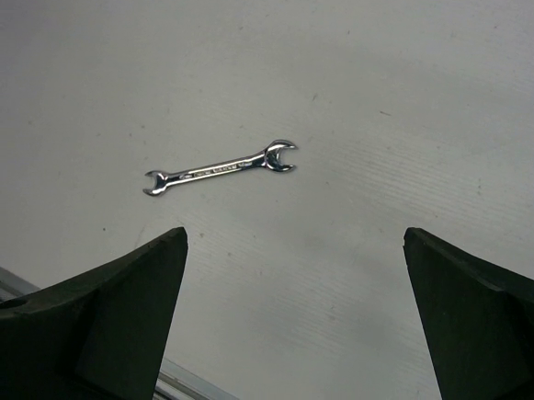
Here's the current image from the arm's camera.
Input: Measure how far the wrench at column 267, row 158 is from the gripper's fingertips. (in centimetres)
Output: about 17.9 centimetres
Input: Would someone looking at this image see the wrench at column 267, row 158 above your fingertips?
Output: yes
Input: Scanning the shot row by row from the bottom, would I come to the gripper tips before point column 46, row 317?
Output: no
